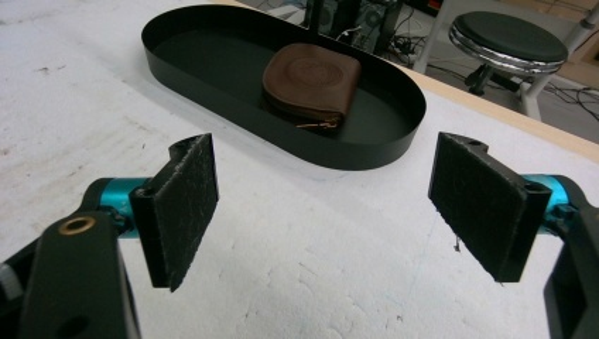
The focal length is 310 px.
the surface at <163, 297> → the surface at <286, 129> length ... 140mm
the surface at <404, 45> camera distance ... 1831mm
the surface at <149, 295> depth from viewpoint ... 163mm
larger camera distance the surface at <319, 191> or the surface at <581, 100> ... The surface at <581, 100>
